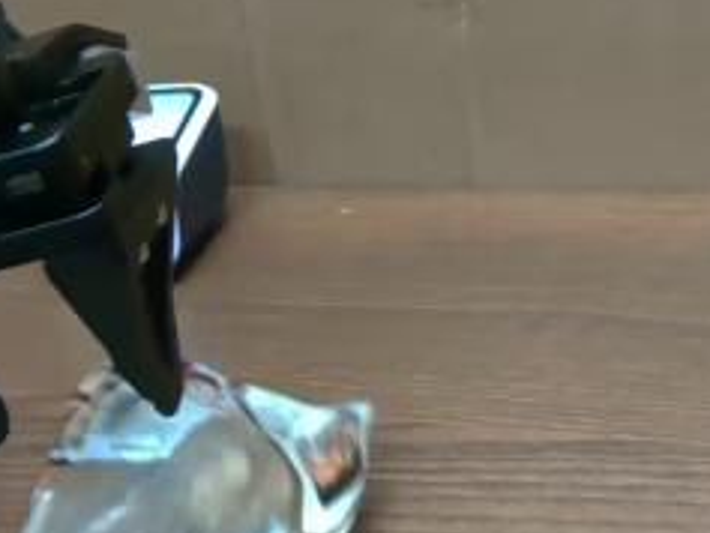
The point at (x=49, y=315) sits 571 mm from the camera.
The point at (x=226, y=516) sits 353 mm from the camera.
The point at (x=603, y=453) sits 393 mm from the camera.
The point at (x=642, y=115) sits 588 mm from the camera.
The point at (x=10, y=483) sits 432 mm from the camera.
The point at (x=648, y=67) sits 574 mm from the camera.
